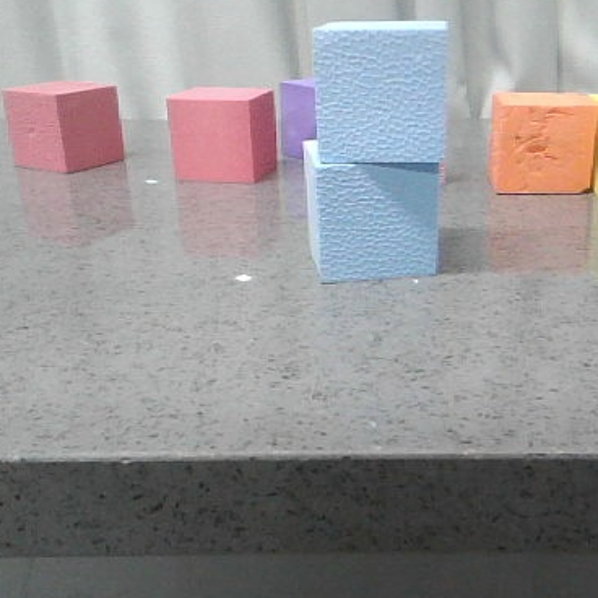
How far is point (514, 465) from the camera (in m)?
0.26
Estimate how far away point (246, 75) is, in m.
0.83
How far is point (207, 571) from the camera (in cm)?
29.5
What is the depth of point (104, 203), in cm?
64.4
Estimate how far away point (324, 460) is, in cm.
25.6
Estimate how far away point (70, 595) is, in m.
0.30
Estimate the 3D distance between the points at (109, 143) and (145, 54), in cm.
25.4
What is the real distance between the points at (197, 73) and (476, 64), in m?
0.29
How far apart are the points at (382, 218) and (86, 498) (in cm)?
19.3
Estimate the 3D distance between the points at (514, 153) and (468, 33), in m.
0.37
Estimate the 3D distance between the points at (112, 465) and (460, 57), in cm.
68.7
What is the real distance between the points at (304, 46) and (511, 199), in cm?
39.8
